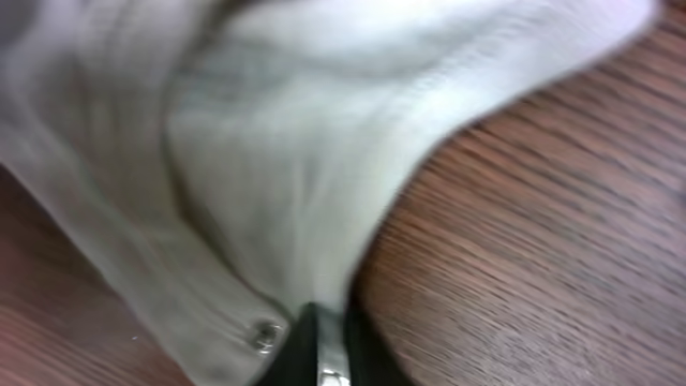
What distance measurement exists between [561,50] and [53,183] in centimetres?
13.9

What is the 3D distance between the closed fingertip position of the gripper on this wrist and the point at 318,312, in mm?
6

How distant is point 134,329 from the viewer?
0.12 metres

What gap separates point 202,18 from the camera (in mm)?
79

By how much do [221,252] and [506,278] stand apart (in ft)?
0.25

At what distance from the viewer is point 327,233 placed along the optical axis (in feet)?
0.29

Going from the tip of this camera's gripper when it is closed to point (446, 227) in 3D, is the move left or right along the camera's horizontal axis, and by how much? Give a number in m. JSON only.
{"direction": "right", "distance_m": 0.026}

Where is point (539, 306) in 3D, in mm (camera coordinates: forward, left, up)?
(85, -49, -28)

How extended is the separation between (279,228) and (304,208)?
10 mm

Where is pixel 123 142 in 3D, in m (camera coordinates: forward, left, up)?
(0.096, 0.060, 0.014)

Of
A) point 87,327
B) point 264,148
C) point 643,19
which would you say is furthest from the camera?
point 87,327

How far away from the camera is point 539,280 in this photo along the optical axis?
3.25 inches

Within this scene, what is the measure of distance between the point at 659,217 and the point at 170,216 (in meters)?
0.12

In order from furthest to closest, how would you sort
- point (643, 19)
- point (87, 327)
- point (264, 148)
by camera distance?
point (87, 327), point (264, 148), point (643, 19)

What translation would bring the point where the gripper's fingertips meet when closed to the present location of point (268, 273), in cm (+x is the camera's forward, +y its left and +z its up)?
(0.4, 2.0, 1.1)

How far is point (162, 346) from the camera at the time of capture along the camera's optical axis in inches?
4.78

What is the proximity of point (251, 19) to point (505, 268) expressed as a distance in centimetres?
8.2

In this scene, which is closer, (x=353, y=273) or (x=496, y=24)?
(x=496, y=24)

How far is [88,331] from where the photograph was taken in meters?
0.13

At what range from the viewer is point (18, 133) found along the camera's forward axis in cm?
10.3

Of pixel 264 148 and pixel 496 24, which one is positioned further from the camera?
pixel 264 148

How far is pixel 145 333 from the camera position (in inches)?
4.80

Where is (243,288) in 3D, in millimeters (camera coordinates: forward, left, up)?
(104, 29, -29)

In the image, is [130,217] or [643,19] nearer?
[643,19]

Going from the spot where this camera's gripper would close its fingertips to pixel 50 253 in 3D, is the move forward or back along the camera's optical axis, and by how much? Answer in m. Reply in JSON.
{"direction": "forward", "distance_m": 0.024}

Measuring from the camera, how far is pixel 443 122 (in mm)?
74

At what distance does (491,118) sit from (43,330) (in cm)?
17.6
